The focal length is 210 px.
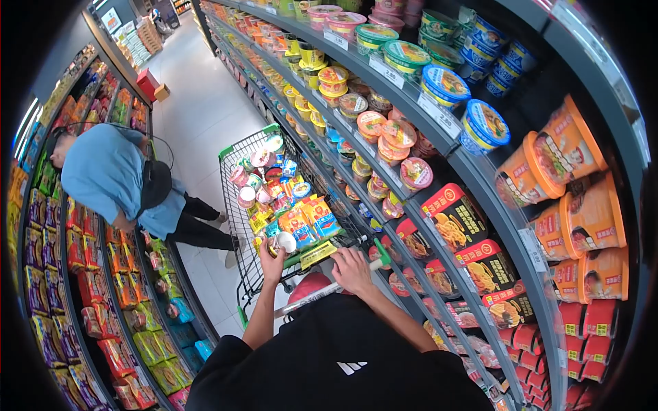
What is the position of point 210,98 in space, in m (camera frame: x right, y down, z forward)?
(-1.370, -1.305, 1.824)

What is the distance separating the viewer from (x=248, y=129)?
6.157 ft

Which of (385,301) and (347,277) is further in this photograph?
(347,277)

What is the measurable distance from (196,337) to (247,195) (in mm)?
1263

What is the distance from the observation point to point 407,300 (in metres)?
1.278

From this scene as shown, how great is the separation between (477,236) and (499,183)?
20.6cm

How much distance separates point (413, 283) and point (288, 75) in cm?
117.7

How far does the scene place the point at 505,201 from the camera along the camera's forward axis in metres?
0.278

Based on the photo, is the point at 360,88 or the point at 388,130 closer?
the point at 388,130

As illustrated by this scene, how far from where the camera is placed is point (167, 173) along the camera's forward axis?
0.715 meters

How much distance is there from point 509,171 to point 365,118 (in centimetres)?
46.1

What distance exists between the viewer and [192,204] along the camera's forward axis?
4.941 feet

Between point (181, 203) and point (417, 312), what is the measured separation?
1.563 m

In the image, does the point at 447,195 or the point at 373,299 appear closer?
the point at 447,195

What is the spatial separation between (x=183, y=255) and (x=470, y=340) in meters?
2.080

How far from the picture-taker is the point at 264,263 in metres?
0.629

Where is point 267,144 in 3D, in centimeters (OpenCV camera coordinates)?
(-34.0, -36.8, 102.5)

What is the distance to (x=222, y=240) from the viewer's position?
4.929 feet

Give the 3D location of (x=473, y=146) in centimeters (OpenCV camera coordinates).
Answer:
(24.6, -11.9, 29.5)

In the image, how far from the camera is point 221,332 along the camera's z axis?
1.332m

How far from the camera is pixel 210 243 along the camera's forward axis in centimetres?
150.8
